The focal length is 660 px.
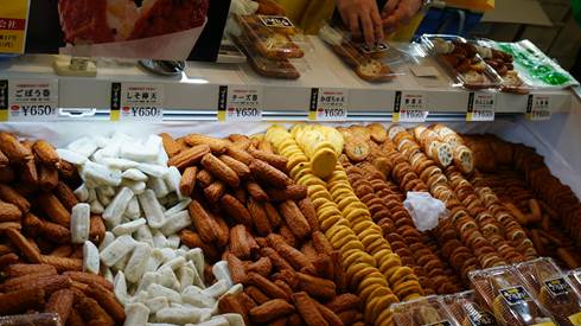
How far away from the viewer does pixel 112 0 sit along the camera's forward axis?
1.97 m

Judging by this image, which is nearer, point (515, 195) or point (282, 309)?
point (282, 309)

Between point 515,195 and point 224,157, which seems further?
point 515,195

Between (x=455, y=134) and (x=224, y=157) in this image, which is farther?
(x=455, y=134)

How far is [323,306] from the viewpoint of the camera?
246cm

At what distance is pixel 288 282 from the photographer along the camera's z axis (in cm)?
249

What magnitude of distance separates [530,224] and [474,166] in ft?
1.36

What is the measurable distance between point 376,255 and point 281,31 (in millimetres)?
990

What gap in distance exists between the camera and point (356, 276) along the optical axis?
103 inches

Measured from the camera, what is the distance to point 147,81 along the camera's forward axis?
219 cm

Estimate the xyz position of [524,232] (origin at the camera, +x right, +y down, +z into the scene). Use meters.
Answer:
(1.13, 0.34, 3.15)

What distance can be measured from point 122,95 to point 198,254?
698 millimetres

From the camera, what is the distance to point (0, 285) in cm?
209

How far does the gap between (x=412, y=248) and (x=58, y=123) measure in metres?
1.56

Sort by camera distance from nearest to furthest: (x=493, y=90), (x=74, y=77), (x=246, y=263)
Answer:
(x=74, y=77) → (x=246, y=263) → (x=493, y=90)

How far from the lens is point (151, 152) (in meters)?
2.63

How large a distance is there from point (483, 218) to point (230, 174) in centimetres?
128

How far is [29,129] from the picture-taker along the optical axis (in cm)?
256

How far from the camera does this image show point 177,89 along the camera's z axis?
2.25 m

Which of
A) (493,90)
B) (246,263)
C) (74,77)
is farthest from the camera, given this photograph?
(493,90)

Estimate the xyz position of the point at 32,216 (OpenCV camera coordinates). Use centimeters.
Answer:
(-87, 18, 228)

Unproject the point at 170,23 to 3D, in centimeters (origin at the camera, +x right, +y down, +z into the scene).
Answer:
(-38, -44, 207)

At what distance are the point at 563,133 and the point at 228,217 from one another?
205 cm
